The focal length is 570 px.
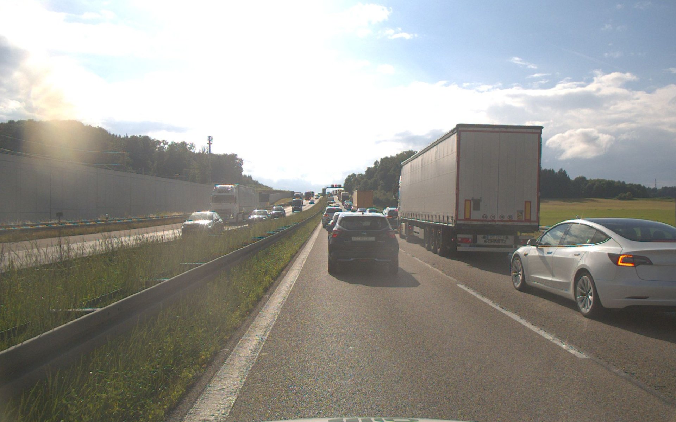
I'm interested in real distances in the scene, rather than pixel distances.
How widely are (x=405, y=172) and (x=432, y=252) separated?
363 inches

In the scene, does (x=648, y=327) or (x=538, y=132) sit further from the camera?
(x=538, y=132)

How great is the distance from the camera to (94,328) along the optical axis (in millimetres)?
4201

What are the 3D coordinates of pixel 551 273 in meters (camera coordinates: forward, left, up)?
(9.91, -3.63, -1.10)

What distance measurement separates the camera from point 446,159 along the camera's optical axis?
62.4ft

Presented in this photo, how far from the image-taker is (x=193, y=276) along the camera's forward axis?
726cm

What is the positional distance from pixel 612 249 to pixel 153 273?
20.6 feet

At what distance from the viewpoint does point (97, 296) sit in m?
5.61

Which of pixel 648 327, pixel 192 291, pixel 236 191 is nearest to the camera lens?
pixel 192 291

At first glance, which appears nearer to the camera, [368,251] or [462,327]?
[462,327]

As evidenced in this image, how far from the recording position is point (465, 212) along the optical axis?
17149 mm

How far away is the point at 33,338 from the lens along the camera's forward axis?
3.53m

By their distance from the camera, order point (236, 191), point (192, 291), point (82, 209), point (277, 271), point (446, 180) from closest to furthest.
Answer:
point (192, 291)
point (277, 271)
point (446, 180)
point (82, 209)
point (236, 191)

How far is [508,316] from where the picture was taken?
8.40 meters

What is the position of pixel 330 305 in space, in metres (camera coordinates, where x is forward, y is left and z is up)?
(9.37, 0.21, -1.53)

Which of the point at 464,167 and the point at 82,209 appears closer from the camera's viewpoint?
the point at 464,167

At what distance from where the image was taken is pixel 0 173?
1668 inches

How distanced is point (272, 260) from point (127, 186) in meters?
60.2

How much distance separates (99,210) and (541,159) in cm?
5388

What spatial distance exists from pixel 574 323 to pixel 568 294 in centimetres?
152

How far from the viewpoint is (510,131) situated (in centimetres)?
1712

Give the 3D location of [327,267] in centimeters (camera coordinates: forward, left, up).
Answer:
(1549, 43, -155)

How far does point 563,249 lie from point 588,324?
2004mm
